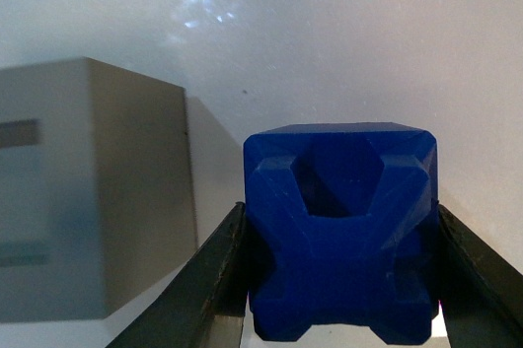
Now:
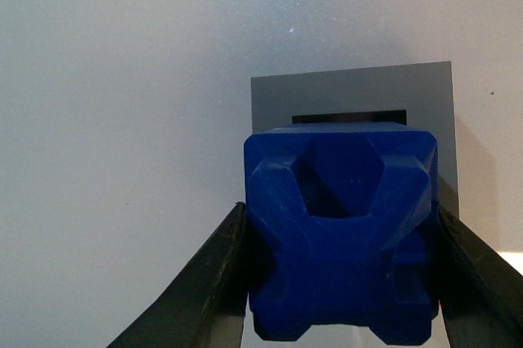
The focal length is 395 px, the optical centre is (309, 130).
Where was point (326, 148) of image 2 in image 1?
moved
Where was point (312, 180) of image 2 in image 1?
moved
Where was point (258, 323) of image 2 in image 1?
on the gripper
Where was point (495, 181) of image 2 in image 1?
hidden
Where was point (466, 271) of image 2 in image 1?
on the gripper
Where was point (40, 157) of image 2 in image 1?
out of view
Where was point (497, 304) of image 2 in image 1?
on the gripper
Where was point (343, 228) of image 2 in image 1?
on the gripper
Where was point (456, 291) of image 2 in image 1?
on the gripper
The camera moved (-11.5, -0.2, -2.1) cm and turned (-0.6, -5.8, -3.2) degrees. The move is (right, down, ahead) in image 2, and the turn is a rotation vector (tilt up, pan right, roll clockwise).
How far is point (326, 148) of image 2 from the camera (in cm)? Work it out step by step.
Same point in image 1: it moved, so can't triangulate
Depth by eye ≈ 9.4 cm
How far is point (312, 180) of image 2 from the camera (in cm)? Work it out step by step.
Same point in image 1: it moved, so can't triangulate
Depth by eye ≈ 9.5 cm
